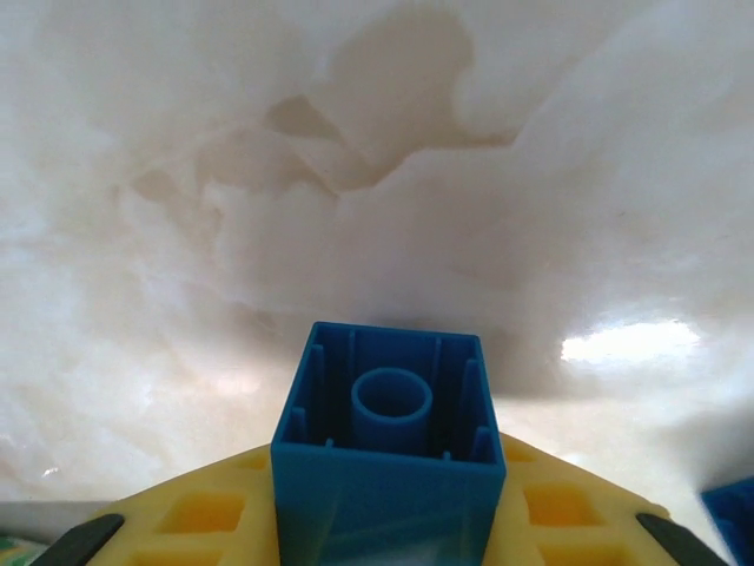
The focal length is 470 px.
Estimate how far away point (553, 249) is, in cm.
8.9
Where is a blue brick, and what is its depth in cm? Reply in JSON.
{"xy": [389, 465], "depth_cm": 6.3}
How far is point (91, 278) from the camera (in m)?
0.115
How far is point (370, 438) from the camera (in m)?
0.075
